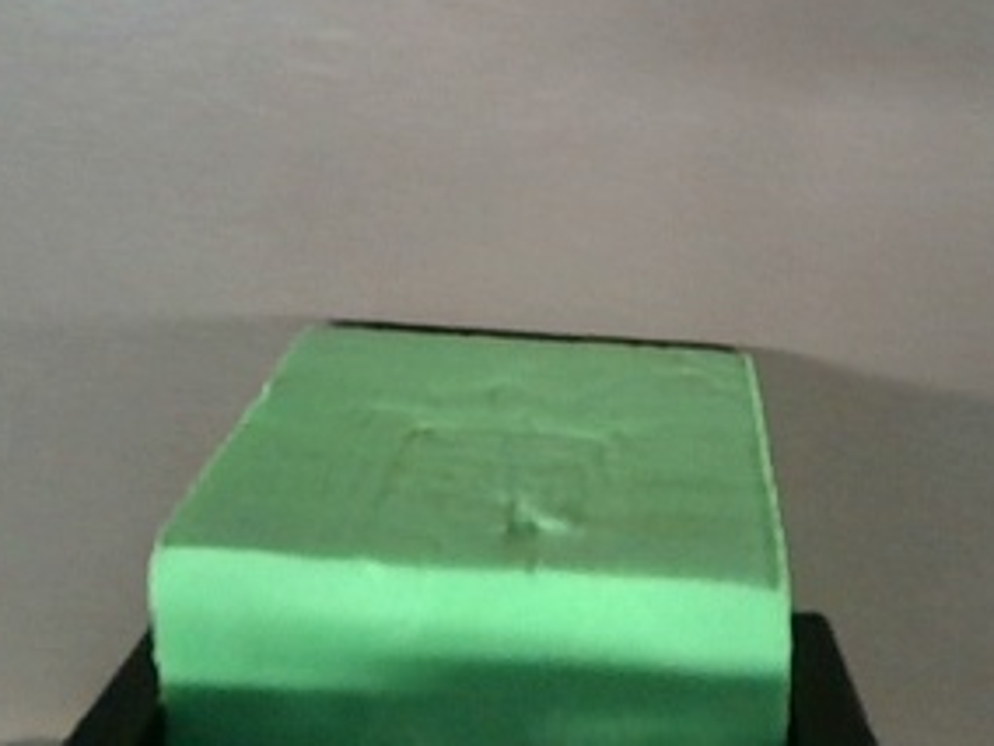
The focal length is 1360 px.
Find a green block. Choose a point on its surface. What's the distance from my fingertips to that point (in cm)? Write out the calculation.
Where the fingertips would meet: at (492, 713), depth ≈ 16.4 cm
Green block: at (470, 579), depth ≈ 12.3 cm
Forward = object depth - fingertip depth = 12.3 - 16.4 = -4.1 cm
Right of the fingertips ≈ 0.1 cm
Down from the fingertips ≈ -2.8 cm
Straight-line distance = sqrt(forward^2 + right^2 + down^2) = sqrt((-4.1)^2 + 0.1^2 + (-2.8)^2) = 5.0 cm
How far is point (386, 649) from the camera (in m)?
0.125
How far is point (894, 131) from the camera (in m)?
0.175
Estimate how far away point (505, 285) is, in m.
0.184
